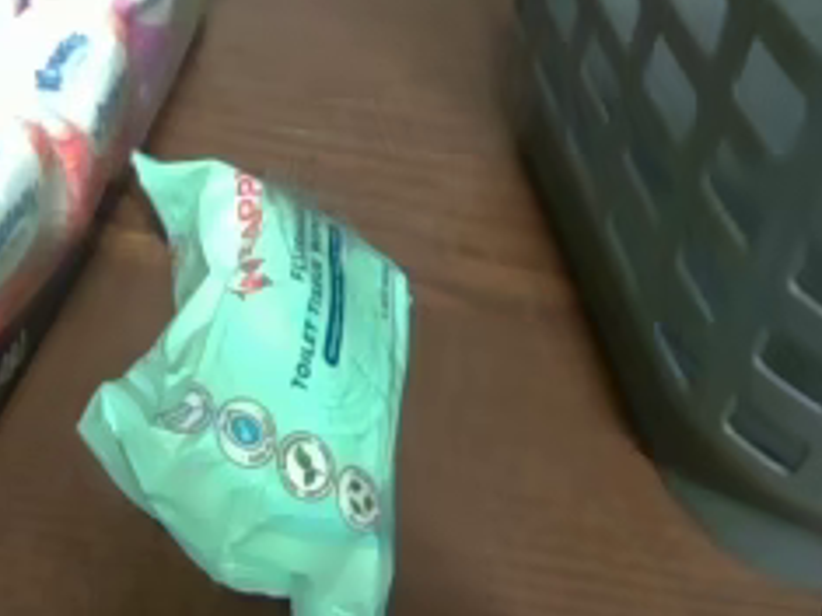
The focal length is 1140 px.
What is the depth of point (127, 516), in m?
0.27
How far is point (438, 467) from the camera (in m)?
0.28
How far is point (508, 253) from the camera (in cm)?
34.5
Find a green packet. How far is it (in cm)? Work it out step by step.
Position in the image: (243, 421)
Endpoints: (93, 404), (393, 431)
Span in the image = √((393 - 93)² + (431 - 404)²) = 301 px
Real span ≈ 6.4 cm
Depth = focal length × real span / span in the image = 1140 × 6.4 / 301 = 24.2 cm
